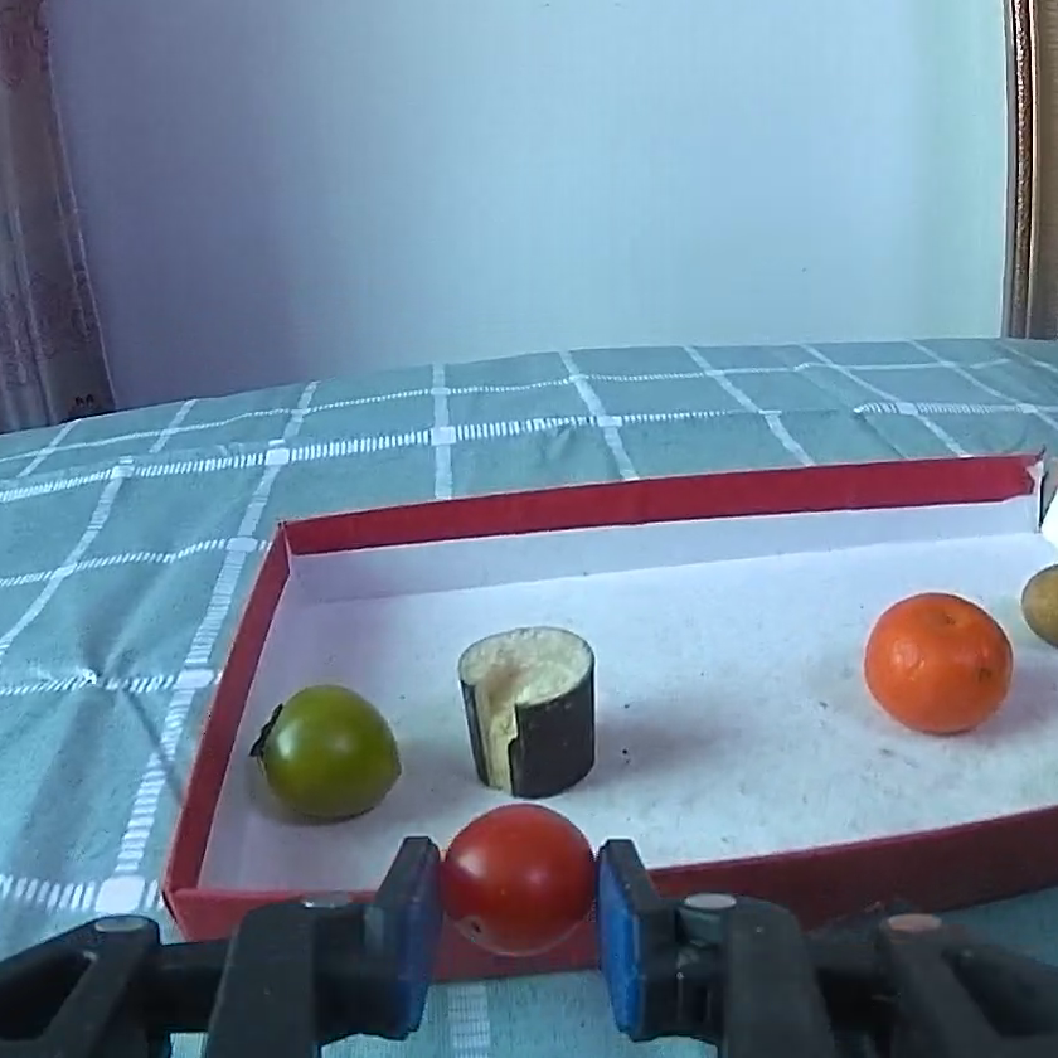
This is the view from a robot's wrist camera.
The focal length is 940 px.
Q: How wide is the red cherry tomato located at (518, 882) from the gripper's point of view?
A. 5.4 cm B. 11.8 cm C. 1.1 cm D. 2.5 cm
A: D. 2.5 cm
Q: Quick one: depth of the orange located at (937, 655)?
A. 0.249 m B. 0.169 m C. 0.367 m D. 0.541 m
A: A. 0.249 m
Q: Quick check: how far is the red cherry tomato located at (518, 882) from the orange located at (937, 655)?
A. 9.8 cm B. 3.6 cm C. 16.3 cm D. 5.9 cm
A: C. 16.3 cm
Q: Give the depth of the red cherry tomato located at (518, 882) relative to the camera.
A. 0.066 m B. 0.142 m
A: B. 0.142 m
